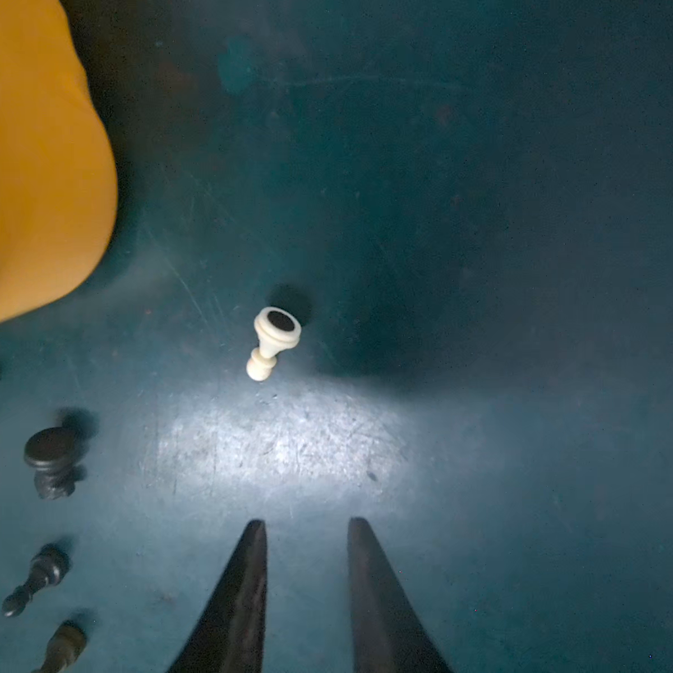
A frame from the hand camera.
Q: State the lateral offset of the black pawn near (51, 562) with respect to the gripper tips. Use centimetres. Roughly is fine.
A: Maybe 11 centimetres left.
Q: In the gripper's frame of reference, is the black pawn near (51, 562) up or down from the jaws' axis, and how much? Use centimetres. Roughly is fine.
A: Move 7 centimetres down.
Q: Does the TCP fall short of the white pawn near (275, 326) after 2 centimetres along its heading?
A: yep
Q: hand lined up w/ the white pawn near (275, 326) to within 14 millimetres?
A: nope
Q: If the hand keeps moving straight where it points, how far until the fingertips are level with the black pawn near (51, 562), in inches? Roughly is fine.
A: Estimated 2 inches.
